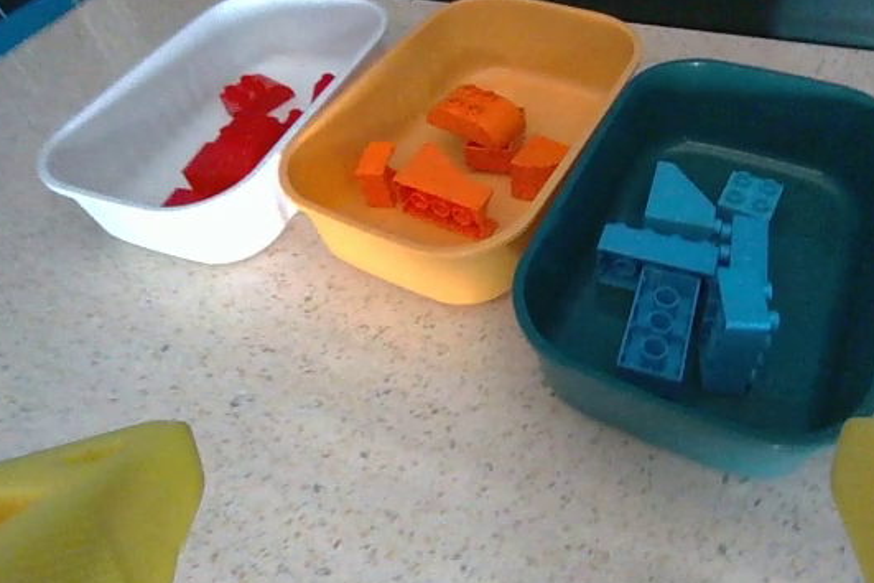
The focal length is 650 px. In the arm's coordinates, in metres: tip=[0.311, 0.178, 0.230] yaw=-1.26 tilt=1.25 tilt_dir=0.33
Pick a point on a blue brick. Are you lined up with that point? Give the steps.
Blue brick: at (657, 335)
Where the gripper would land, going straight down: below the image
Error right in the image ≈ 0.059 m
Error up in the image ≈ 0.149 m
Image right, in the arm's axes = (cos(yaw), sin(yaw)) = (cos(-1.26), sin(-1.26)) = (0.306, -0.952)
Image up, in the arm's axes = (-sin(yaw), cos(yaw)) = (0.952, 0.306)
Move = error right × image right + error up × image up = 0.059 × (0.306, -0.952) + 0.149 × (0.952, 0.306) = (0.160, -0.011) m
Goal = tip + move = (0.311, 0.178) + (0.160, -0.011) = (0.471, 0.167) m
Length of the move = √(0.160² + (-0.011)²) = 0.160 m
Lined up (within 0.02 m)? 0.160 ≥ 0.02, so no
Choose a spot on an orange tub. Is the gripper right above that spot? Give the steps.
Orange tub: at (562, 60)
Where the gripper would land, going straight down: below the image
Error right in the image ≈ 0.028 m
Error up in the image ≈ 0.388 m
Image right, in the arm's axes = (cos(yaw), sin(yaw)) = (cos(-1.26), sin(-1.26)) = (0.306, -0.952)
Image up, in the arm's axes = (-sin(yaw), cos(yaw)) = (0.952, 0.306)
Move = error right × image right + error up × image up = 0.028 × (0.306, -0.952) + 0.388 × (0.952, 0.306) = (0.378, 0.092) m
Goal = tip + move = (0.311, 0.178) + (0.378, 0.092) = (0.689, 0.270) m
Length of the move = √(0.378² + 0.092²) = 0.389 m
Lined up (within 0.02 m)? 0.389 ≥ 0.02, so no
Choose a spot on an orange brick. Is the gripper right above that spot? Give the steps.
Orange brick: at (540, 157)
Where the gripper would land, going straight down: below the image
Error right in the image ≈ 0.006 m
Error up in the image ≈ 0.275 m
Image right, in the arm's axes = (cos(yaw), sin(yaw)) = (cos(-1.26), sin(-1.26)) = (0.306, -0.952)
Image up, in the arm's axes = (-sin(yaw), cos(yaw)) = (0.952, 0.306)
Move = error right × image right + error up × image up = 0.006 × (0.306, -0.952) + 0.275 × (0.952, 0.306) = (0.264, 0.078) m
Goal = tip + move = (0.311, 0.178) + (0.264, 0.078) = (0.575, 0.256) m
Length of the move = √(0.264² + 0.078²) = 0.275 m
Lined up (within 0.02 m)? 0.275 ≥ 0.02, so no
